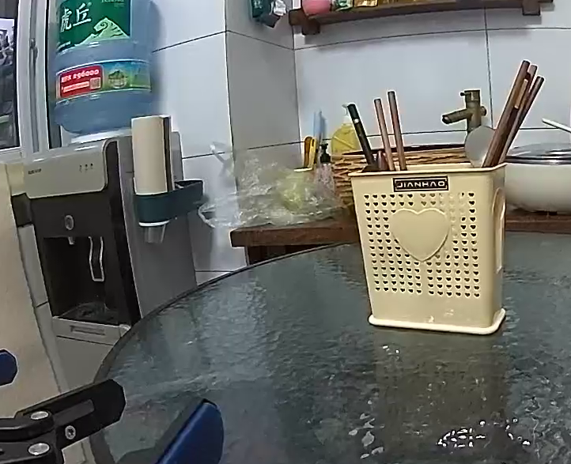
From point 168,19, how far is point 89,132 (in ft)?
1.18

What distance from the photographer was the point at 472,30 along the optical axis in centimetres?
124.7

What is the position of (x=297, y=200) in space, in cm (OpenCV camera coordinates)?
(2.8, -7.4, 115.6)

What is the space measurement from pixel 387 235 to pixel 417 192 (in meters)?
0.05

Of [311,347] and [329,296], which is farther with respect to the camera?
[329,296]

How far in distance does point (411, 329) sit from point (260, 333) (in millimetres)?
162

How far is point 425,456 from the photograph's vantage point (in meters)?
0.27

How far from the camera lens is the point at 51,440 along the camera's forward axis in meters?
0.13

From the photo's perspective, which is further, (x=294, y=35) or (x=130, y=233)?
(x=294, y=35)

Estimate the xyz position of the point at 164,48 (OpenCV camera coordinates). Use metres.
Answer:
(-0.344, -0.479, 1.213)

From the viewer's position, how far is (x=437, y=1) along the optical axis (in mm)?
1188

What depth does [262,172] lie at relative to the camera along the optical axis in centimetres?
118.2

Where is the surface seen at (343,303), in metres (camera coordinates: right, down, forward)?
(0.068, 0.084, 0.572)

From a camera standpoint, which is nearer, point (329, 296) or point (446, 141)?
point (329, 296)

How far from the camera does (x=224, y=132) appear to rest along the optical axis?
1.19 metres

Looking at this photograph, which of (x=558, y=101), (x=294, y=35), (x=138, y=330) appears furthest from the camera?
(x=294, y=35)

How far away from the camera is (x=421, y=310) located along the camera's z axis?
0.45 metres

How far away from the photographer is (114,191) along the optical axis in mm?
1026

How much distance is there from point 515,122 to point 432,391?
0.879ft

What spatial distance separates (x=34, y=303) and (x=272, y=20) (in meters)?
0.97

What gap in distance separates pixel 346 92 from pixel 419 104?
230 mm

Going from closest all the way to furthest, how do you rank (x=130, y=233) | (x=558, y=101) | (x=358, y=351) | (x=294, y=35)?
(x=358, y=351)
(x=130, y=233)
(x=558, y=101)
(x=294, y=35)

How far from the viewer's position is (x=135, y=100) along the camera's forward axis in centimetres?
113.5
